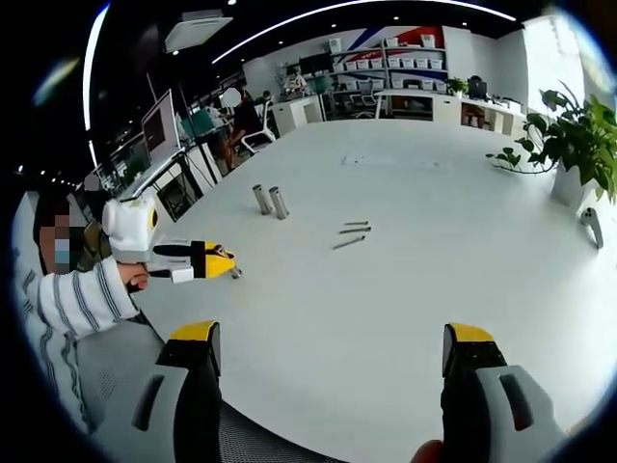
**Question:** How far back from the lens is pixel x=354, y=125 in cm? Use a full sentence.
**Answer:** The photo places pixel x=354, y=125 at a depth of 85.2 cm.

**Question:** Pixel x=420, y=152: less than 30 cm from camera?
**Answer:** no

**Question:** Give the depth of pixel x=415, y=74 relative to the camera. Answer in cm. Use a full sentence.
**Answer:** Seen from the camera, pixel x=415, y=74 lies at a depth of 322.8 cm.

